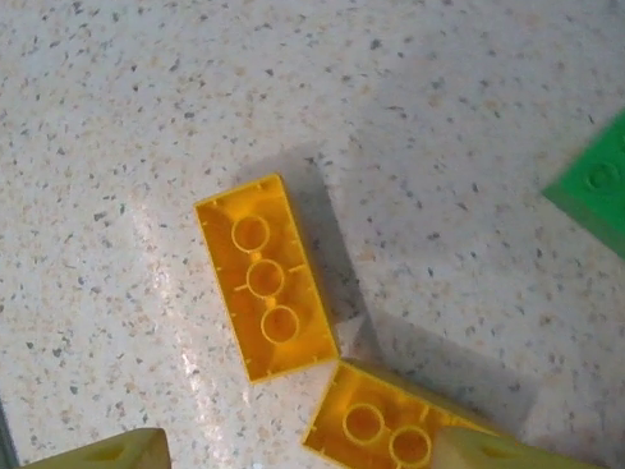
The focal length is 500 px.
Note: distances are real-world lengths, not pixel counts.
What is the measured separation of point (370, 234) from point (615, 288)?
8.4 centimetres

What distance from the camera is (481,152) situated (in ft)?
0.59

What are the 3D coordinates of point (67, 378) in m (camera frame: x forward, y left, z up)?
(0.193, 0.099, -0.058)

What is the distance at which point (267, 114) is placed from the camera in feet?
0.62

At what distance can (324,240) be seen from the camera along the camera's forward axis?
0.18m

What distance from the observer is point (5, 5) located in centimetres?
20.9

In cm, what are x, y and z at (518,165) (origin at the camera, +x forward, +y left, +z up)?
(17.7, -7.1, 2.4)

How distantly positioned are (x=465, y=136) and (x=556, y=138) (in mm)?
30

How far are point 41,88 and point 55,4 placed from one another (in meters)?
0.04

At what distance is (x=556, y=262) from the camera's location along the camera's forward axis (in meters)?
0.17

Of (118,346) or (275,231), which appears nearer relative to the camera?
(275,231)

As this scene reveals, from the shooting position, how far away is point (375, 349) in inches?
7.02

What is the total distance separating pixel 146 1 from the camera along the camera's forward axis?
7.90 inches

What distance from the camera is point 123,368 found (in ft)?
0.62

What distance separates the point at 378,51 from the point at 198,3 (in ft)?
0.24

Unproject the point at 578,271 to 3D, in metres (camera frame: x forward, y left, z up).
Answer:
(0.172, -0.090, -0.013)

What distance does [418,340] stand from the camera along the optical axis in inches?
6.96

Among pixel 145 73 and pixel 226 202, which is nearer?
pixel 226 202

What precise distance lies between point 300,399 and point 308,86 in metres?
0.12
